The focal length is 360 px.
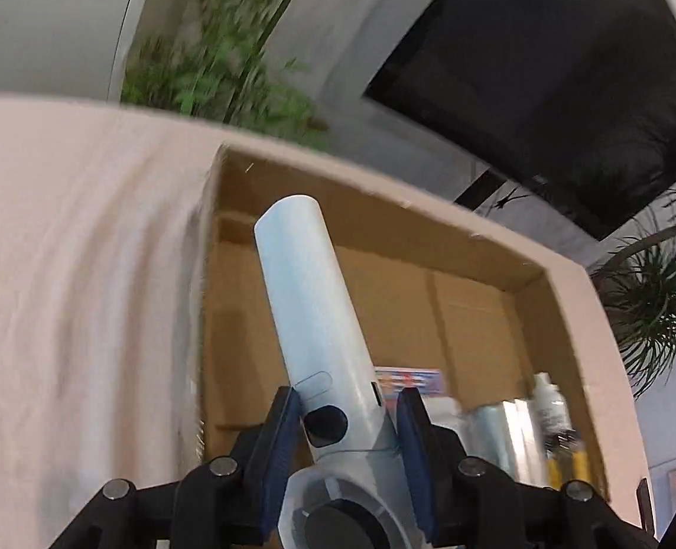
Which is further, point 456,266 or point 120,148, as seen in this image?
point 456,266

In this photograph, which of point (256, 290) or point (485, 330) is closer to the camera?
point (256, 290)

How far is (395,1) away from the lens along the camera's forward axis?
631 mm

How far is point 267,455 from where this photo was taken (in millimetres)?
80

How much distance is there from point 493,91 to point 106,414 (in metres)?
0.769

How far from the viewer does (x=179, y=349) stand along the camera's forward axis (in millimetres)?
222

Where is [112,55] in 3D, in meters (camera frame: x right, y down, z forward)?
(-0.303, -0.300, 0.352)

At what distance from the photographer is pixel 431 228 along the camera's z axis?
34.3 cm

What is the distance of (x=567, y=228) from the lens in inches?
46.55

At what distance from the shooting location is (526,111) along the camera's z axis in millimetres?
641

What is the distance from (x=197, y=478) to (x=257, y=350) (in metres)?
0.139

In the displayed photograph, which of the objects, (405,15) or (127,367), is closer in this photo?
(127,367)

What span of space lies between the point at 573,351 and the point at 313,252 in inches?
15.15

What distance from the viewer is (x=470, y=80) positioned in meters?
0.595

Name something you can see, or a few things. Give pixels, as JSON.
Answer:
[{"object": "box", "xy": [552, 271]}]

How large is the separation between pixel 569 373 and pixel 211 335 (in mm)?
403

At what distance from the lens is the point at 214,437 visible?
16.2 cm

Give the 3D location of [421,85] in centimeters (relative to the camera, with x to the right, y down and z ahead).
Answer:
(15.5, -36.0, 61.0)
